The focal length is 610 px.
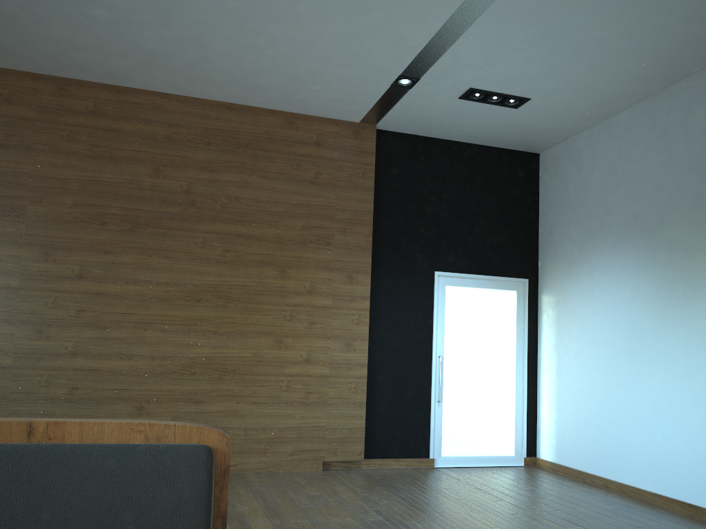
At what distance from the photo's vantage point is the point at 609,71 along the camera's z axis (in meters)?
5.26

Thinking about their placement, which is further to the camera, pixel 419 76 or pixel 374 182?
pixel 374 182

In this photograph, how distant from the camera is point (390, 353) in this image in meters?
6.65

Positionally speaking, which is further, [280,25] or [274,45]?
[274,45]

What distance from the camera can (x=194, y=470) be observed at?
68cm

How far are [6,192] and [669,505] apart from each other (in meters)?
6.45

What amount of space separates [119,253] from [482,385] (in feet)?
13.5

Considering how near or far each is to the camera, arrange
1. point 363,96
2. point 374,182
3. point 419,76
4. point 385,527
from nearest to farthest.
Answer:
point 385,527 → point 419,76 → point 363,96 → point 374,182

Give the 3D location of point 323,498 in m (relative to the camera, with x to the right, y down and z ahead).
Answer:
(-0.24, 1.71, 5.07)

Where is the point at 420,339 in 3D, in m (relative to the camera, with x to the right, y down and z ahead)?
(0.75, 0.52, 6.76)

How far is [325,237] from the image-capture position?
643 centimetres

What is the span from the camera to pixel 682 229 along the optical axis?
17.3 feet

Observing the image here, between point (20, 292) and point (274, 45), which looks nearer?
point (274, 45)

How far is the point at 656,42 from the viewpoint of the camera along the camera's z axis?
4.76 m

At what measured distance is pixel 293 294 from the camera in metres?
6.28

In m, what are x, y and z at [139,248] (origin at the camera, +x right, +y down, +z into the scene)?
(-2.06, -0.43, 5.88)

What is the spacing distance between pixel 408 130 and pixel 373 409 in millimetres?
3108

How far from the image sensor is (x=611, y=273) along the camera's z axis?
6061 millimetres

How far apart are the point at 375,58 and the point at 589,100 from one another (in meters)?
2.18

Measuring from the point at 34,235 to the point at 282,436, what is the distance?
9.89ft

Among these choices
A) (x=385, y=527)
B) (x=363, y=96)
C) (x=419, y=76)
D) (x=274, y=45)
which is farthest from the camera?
(x=363, y=96)

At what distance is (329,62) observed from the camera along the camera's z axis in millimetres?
5303

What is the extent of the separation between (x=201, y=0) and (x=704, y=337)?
15.4 ft
